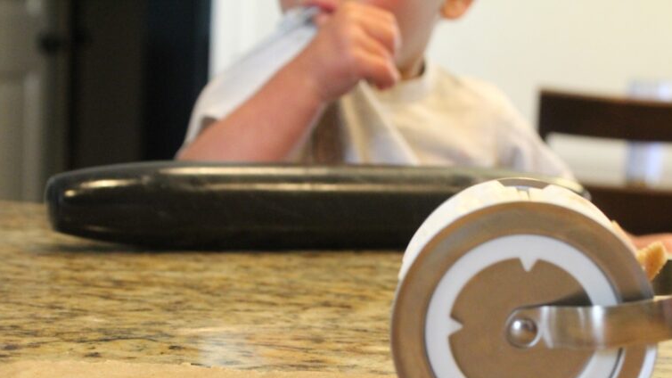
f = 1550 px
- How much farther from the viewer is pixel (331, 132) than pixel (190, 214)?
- 10.9 inches
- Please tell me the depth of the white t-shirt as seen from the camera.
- 43.8 inches
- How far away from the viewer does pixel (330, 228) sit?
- 32.6 inches
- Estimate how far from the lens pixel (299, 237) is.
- 32.5 inches
